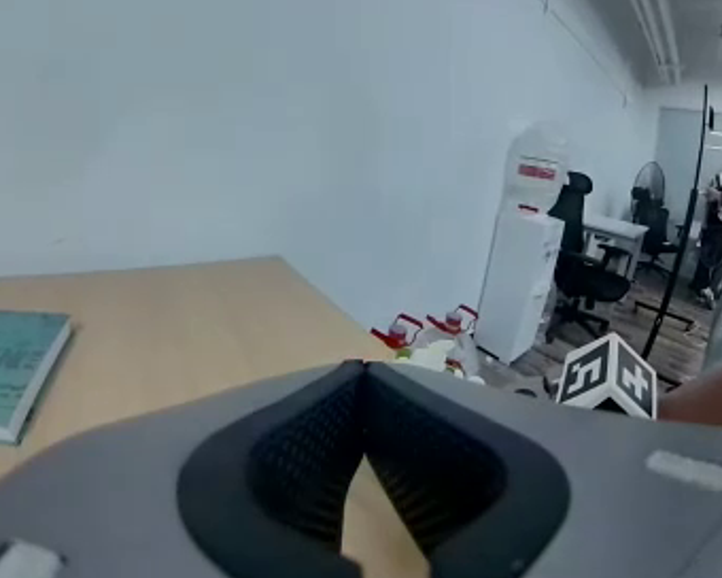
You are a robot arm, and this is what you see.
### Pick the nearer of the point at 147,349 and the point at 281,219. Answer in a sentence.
I'd say the point at 147,349.

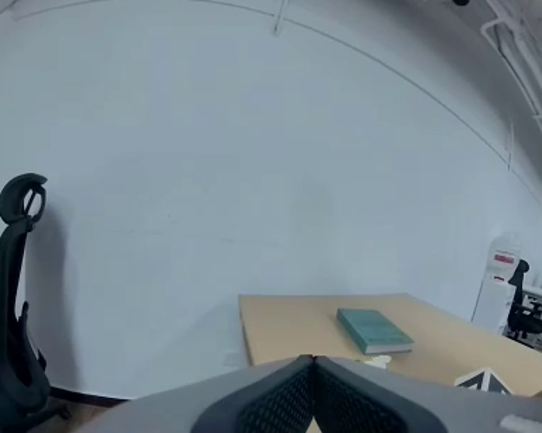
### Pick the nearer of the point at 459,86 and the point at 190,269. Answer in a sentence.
I'd say the point at 190,269.

